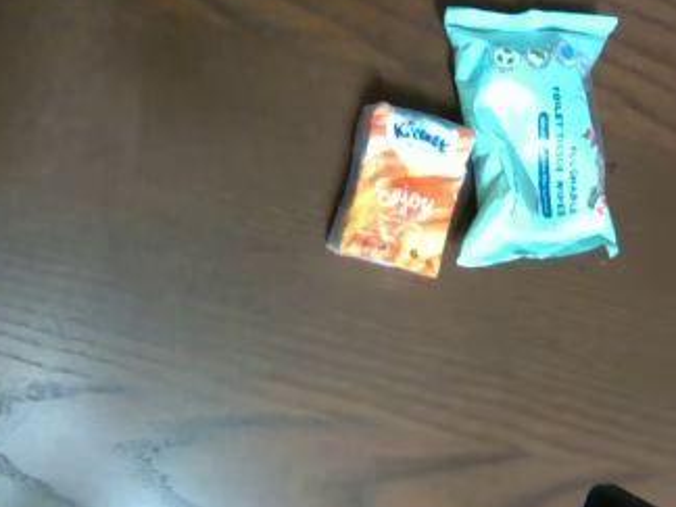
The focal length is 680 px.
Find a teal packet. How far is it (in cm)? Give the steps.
Position in the image: (526, 53)
Opposite edges: (530, 11), (530, 257)
Size in pixels = 257 − 11 = 246 px
Physical size ≈ 11.8 cm
Depth = focal length × physical size / size in pixels = 680 × 11.8 / 246 = 32.6 cm
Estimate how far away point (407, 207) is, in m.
0.313
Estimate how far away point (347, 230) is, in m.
0.313
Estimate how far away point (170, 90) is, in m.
0.320
